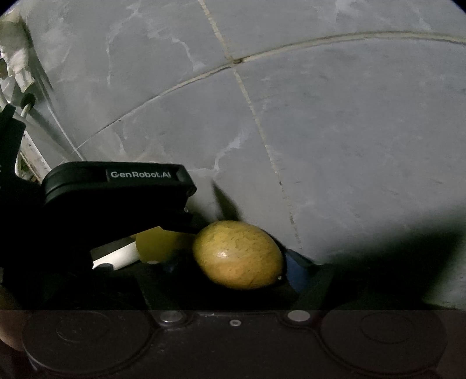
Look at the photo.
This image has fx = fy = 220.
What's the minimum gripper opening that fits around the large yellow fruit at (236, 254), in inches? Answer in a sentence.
The large yellow fruit at (236, 254) measures 2 in across.
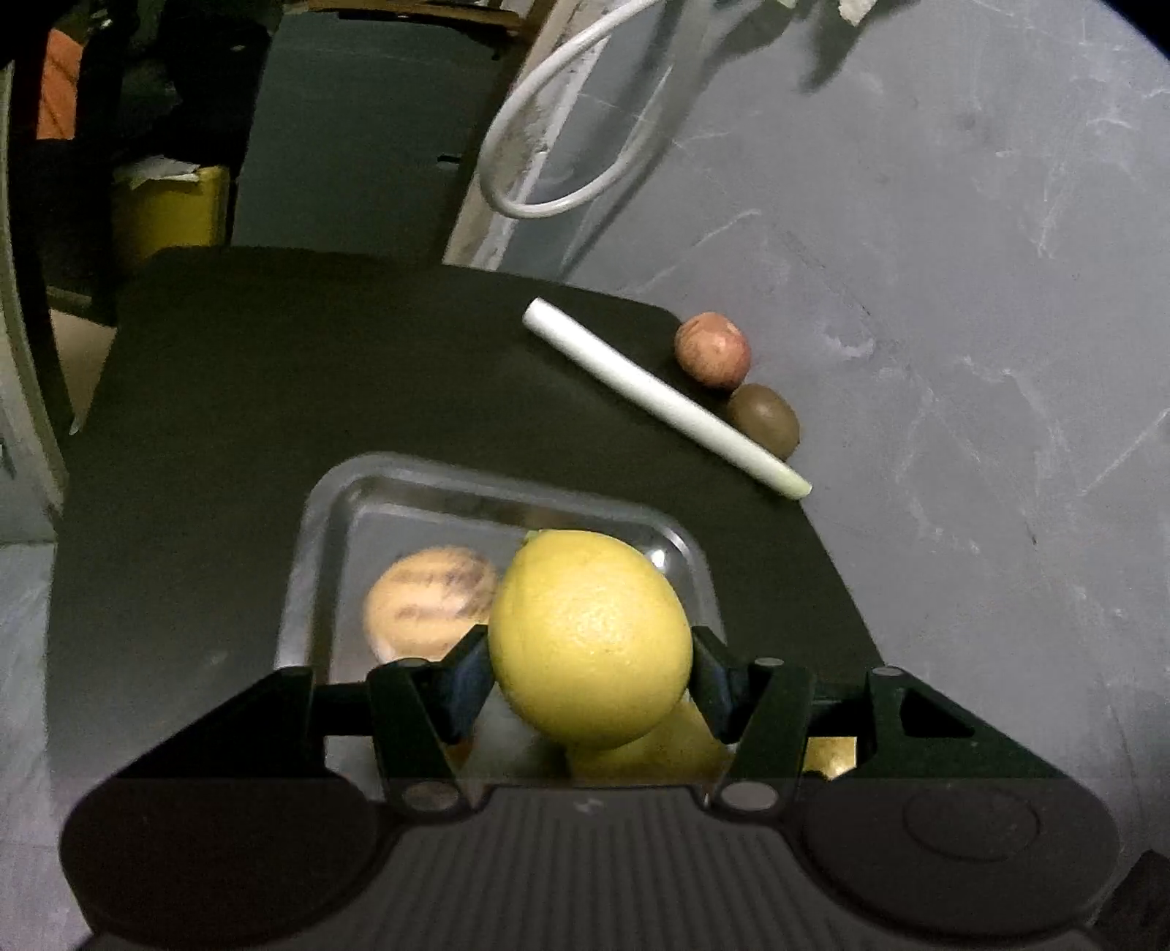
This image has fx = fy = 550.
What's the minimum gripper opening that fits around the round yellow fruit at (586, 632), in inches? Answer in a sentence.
The round yellow fruit at (586, 632) measures 2 in across.
